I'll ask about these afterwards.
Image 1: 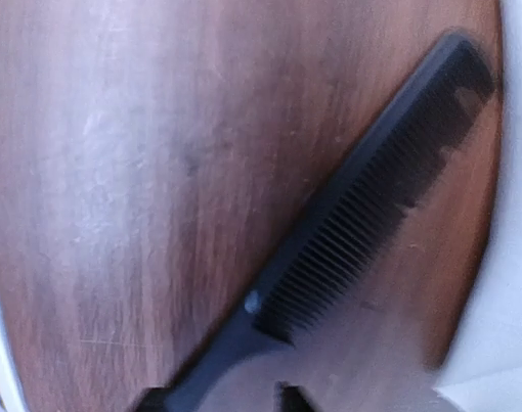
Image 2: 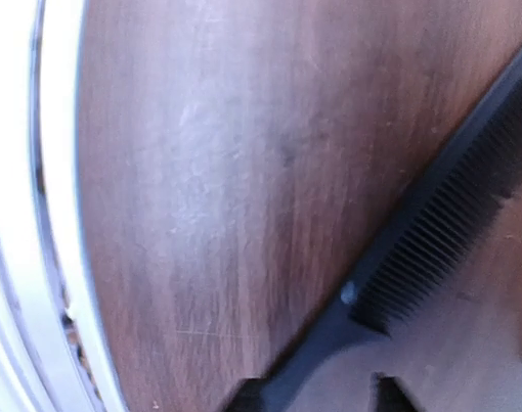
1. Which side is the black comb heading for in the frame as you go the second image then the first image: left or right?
left
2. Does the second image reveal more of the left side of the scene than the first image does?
yes
